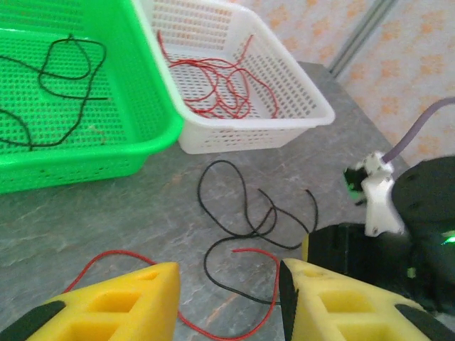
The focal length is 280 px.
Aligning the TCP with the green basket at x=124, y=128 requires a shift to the left.
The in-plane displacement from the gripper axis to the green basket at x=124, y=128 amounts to 0.150 m left and 0.047 m down.
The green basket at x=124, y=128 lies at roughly 0.402 m from the camera.
